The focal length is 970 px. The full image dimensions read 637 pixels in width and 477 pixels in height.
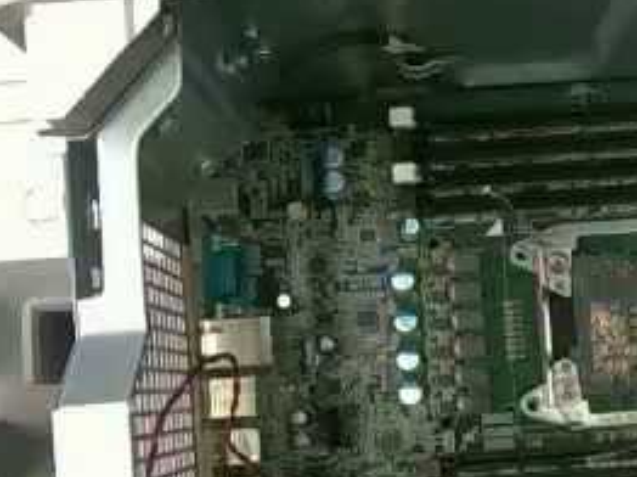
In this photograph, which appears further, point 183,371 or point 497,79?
point 497,79

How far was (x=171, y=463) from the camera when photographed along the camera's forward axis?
0.294m

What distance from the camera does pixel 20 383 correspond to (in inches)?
15.00

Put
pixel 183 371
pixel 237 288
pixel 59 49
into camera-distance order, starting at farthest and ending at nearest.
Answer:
1. pixel 237 288
2. pixel 183 371
3. pixel 59 49

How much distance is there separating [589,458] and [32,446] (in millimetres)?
210

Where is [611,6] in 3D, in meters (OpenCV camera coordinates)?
(0.088, -0.070, 0.290)

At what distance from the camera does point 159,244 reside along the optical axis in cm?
30.4

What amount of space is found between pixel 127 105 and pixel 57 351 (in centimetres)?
14.7

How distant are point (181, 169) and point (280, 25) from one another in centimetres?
5.2

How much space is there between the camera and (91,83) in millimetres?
226

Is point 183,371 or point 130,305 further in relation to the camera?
point 183,371

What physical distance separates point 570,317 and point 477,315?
1.36 inches

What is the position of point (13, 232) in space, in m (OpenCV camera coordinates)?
(-0.117, -0.001, 0.397)

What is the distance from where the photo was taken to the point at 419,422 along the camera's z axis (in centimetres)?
35.0

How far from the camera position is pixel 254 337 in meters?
0.332

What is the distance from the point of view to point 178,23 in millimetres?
239

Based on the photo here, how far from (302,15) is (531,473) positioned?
177 millimetres

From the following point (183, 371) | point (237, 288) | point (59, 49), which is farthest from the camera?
point (237, 288)

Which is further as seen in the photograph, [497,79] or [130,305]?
[497,79]

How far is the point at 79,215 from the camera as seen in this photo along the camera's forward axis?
0.234 metres

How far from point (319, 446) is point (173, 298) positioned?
82mm

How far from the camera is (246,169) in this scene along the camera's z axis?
1.222 ft

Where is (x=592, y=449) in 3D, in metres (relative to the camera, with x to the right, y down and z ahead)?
(0.100, 0.077, 0.339)
